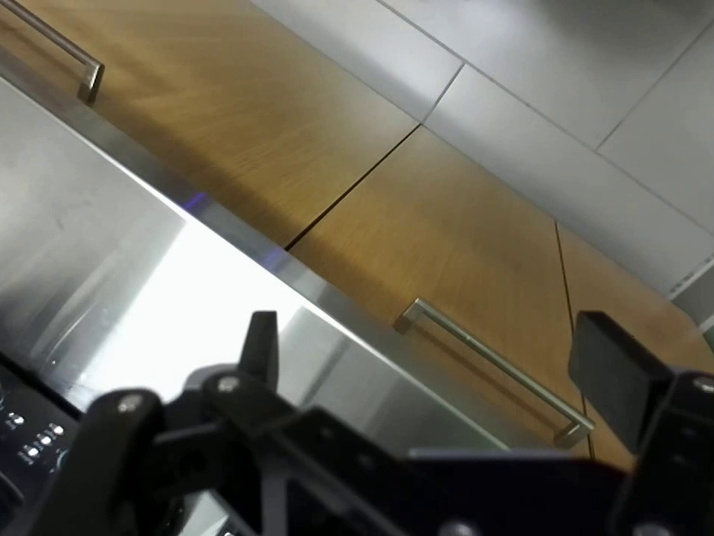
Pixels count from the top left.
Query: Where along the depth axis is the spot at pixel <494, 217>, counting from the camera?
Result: Approximately 89.5 centimetres.
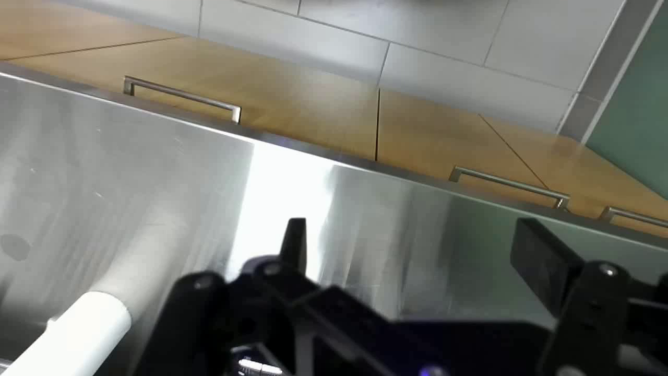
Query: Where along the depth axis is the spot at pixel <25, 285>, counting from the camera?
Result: Approximately 63.7 centimetres.
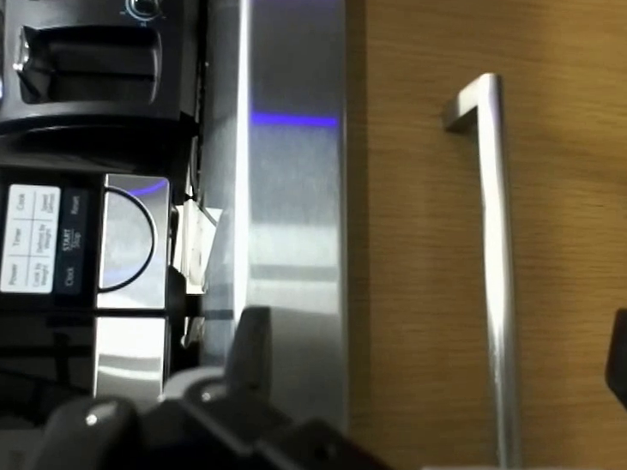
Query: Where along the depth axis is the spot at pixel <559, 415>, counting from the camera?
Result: Approximately 23.2 centimetres.
